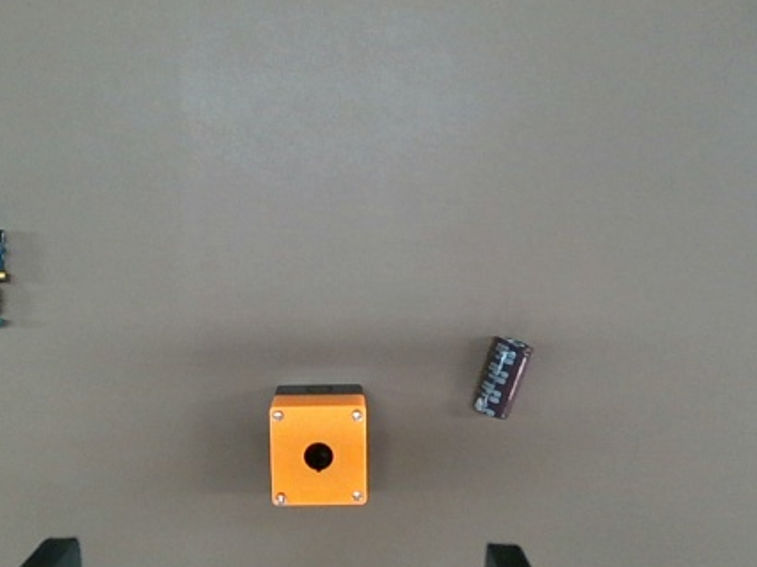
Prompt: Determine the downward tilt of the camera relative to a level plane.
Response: Around 82°.

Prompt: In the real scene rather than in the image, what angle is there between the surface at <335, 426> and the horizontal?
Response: Around 2°.

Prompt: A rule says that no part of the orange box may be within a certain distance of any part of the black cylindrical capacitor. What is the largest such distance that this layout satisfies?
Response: Around 9cm.

